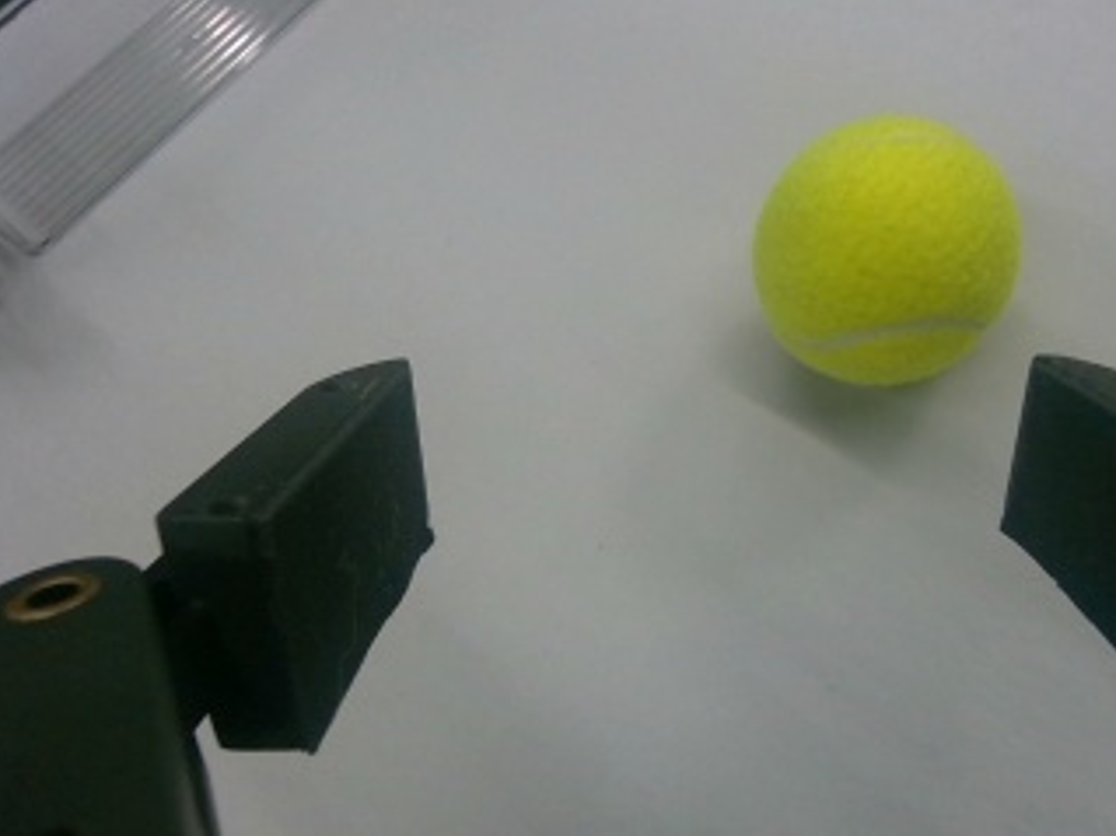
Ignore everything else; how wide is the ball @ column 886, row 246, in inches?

Close to 2.4 in.

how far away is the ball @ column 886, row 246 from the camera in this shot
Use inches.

The ball @ column 886, row 246 sits about 6.5 in away.

